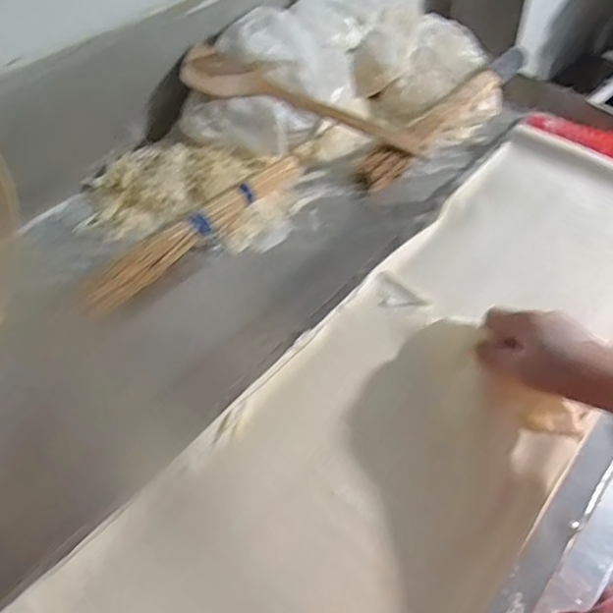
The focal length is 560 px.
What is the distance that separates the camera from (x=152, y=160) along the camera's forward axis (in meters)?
0.815

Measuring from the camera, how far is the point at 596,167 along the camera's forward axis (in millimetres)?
700

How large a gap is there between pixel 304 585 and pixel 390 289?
0.971 feet

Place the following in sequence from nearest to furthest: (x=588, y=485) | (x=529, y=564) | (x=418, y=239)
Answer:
(x=529, y=564), (x=588, y=485), (x=418, y=239)

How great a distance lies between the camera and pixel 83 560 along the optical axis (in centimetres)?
41.1

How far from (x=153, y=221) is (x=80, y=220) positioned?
10.9 centimetres

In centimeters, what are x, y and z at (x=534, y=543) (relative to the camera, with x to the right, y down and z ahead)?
(21.4, 22.2, 52.1)

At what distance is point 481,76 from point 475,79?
0.011 metres

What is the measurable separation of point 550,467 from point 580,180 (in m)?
0.393

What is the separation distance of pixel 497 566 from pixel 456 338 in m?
0.191

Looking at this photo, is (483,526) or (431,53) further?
(431,53)

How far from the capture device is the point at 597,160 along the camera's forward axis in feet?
2.308

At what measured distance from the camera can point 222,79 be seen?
0.802 metres

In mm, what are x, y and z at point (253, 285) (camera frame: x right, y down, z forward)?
(-68, -27, 719)

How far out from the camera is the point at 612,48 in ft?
7.639

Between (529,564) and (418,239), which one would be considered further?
(418,239)

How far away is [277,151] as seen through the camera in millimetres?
813

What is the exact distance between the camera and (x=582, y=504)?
0.547 meters

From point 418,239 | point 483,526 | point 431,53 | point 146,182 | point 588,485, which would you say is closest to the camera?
point 483,526

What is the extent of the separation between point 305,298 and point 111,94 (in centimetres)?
41.9

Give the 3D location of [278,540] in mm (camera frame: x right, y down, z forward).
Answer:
(-21, 178, 422)

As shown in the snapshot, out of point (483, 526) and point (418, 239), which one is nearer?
point (483, 526)

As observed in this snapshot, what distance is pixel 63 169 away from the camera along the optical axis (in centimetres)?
83.0
